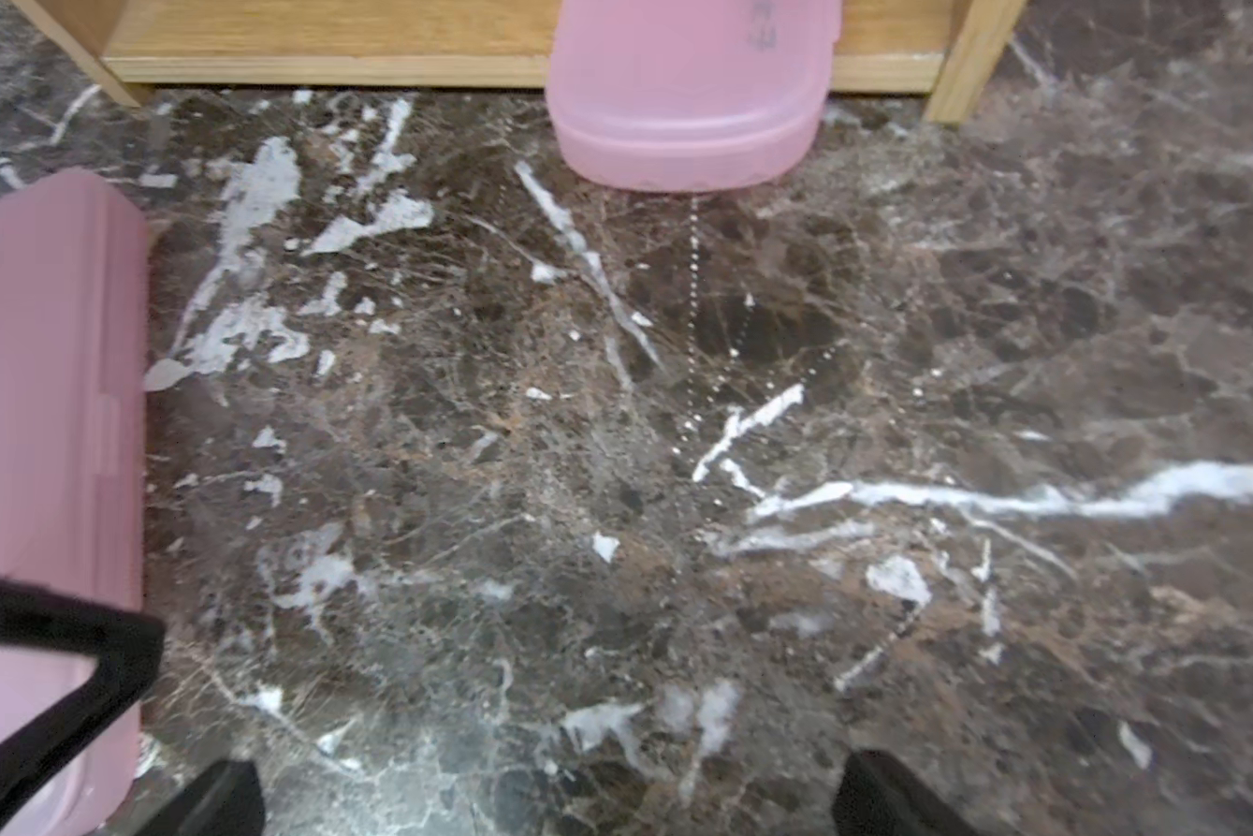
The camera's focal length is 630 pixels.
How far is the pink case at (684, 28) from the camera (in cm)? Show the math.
Real size: about 7.4 cm
Opposite edges: (558, 22), (837, 37)
Apparent size = sqrt((837 - 558)^2 + (37 - 22)^2) = 279 px
Distance = focal length * real size / apparent size = 630 * 7.4 / 279 = 16.7 cm
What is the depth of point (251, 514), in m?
0.20
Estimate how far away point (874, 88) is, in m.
0.18
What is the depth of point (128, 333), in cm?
21.9
